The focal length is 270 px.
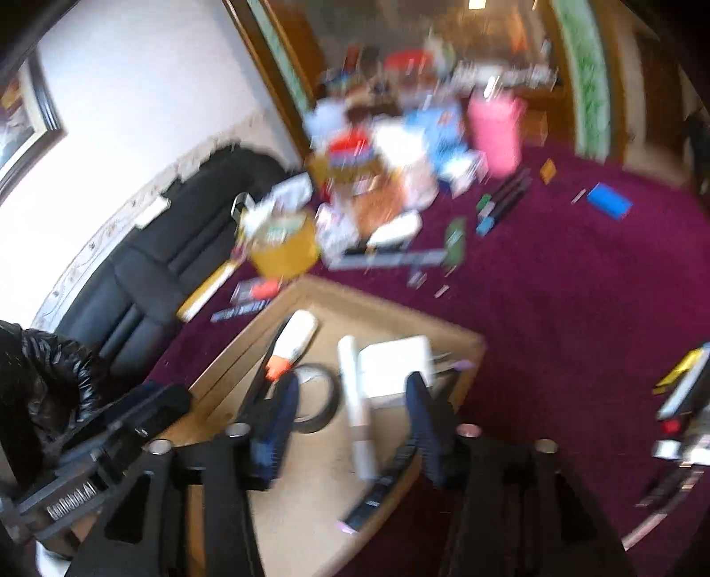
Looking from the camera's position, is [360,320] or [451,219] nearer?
[360,320]

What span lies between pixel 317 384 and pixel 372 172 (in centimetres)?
24.3

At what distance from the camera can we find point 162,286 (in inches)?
36.59

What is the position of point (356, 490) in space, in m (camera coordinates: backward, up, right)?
(-0.156, -0.127, 0.004)

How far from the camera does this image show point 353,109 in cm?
106.7

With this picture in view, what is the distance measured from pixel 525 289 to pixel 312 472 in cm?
25.0

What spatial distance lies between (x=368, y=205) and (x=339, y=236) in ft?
0.177

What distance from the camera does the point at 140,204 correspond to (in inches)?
38.55

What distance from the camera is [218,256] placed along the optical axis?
1090 millimetres

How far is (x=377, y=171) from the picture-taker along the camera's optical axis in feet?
0.981

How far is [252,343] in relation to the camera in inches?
10.70

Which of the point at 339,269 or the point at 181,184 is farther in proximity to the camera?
the point at 181,184

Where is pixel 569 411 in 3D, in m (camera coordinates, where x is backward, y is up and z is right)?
(-0.143, -0.079, 0.164)

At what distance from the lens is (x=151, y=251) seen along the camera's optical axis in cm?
90.4

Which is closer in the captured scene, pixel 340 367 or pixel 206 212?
pixel 340 367

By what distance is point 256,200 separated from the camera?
1231mm

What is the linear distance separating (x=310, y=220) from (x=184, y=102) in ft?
4.827
